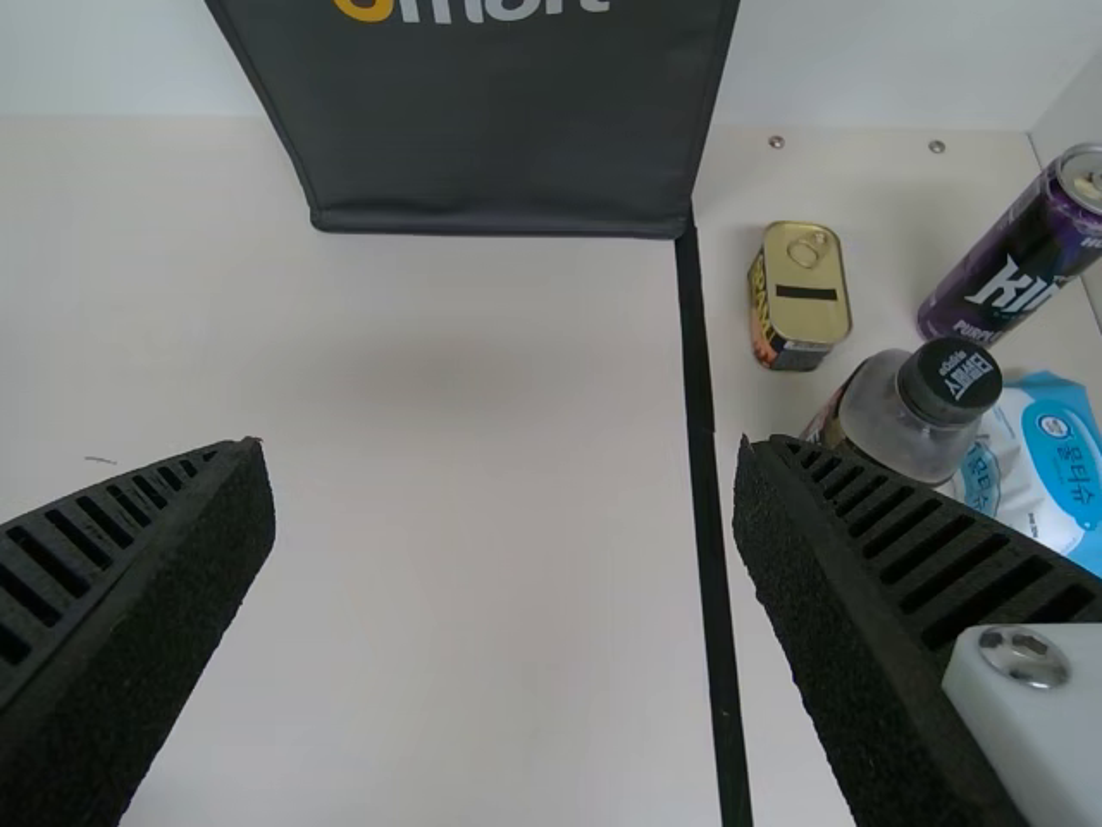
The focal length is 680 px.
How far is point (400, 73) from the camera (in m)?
0.419
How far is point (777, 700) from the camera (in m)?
0.403
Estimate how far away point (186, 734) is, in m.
0.391
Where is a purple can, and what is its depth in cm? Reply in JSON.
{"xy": [1046, 240], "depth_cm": 39.5}
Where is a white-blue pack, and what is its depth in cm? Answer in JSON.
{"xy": [1030, 469], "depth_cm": 41.4}
